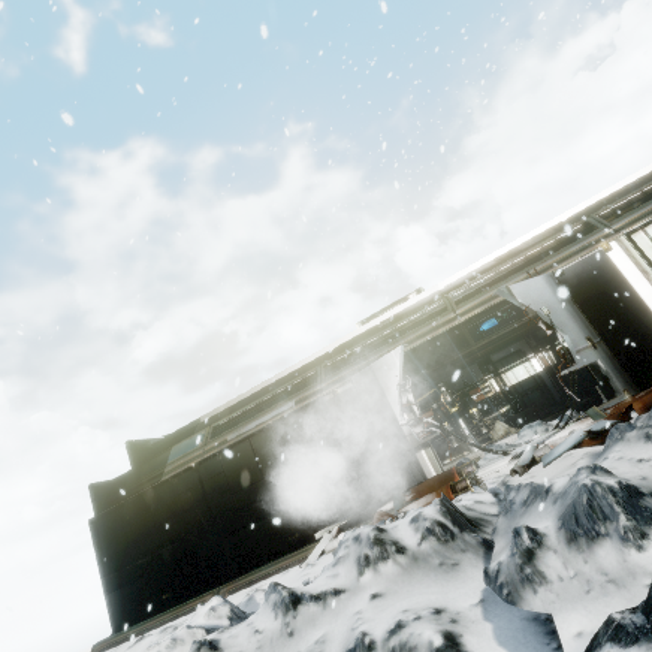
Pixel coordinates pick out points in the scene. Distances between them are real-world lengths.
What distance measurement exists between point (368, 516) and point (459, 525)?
3862 mm

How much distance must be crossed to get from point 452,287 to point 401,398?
420cm

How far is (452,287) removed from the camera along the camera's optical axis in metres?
13.1

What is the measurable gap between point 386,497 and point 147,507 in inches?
240

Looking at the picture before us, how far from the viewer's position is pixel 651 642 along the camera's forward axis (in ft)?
11.2

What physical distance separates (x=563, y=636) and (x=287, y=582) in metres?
5.65

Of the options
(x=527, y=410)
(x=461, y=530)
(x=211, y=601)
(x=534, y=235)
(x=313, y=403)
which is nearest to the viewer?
(x=461, y=530)

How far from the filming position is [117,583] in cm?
1221

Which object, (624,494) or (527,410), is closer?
(624,494)

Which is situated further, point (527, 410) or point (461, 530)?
point (527, 410)

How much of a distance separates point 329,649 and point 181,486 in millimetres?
7626

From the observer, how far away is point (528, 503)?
19.9 ft

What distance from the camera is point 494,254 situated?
1336 cm

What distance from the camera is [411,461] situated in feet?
33.5

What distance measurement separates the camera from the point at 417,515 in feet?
21.6

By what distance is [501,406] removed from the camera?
1765 cm

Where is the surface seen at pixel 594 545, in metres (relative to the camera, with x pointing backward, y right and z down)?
(-4.86, 2.54, 2.07)

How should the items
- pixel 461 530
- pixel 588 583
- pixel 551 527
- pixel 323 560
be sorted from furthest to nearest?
pixel 323 560, pixel 461 530, pixel 551 527, pixel 588 583

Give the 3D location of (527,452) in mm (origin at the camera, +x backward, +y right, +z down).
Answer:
(-8255, 3305, 2061)

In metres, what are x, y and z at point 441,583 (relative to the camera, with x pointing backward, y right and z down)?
(-5.63, 1.27, 2.84)

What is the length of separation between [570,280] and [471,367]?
8.69 metres

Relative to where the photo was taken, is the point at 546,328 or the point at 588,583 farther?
the point at 546,328

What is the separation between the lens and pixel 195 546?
11.6m
